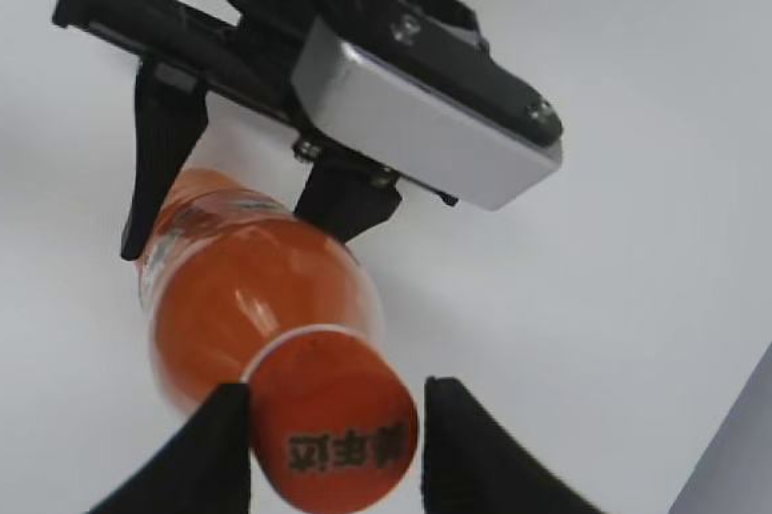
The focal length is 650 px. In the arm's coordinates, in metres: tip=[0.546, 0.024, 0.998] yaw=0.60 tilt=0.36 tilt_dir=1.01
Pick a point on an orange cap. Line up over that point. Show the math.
Orange cap: at (331, 440)
Where the gripper would land: (342, 432)
Error right in the image ≈ -0.005 m
Error up in the image ≈ 0.005 m
Image right, in the arm's axes = (cos(yaw), sin(yaw)) = (cos(0.60), sin(0.60)) = (0.825, 0.565)
Image up, in the arm's axes = (-sin(yaw), cos(yaw)) = (-0.565, 0.825)
Move = error right × image right + error up × image up = -0.005 × (0.825, 0.565) + 0.005 × (-0.565, 0.825) = (-0.007, 0.001) m
Goal = tip + move = (0.546, 0.024) + (-0.007, 0.001) = (0.539, 0.025) m
Distance to move = √((-0.007)² + 0.001²) = 0.007 m
Lined up already (within 0.02 m)? 0.007 < 0.02, so yes
